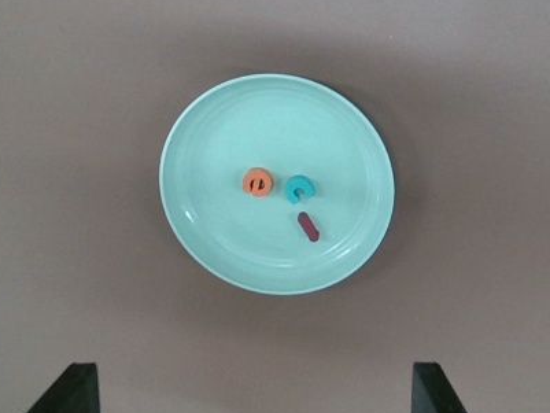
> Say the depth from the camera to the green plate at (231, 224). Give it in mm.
Approximately 480 millimetres.
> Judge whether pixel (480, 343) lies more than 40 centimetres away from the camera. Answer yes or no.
yes
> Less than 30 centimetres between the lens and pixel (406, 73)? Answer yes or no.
no
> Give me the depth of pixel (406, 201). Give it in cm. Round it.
45 centimetres.
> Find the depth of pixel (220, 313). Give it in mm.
Maybe 527 millimetres.
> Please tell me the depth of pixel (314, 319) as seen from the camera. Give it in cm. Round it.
The depth is 51 centimetres.
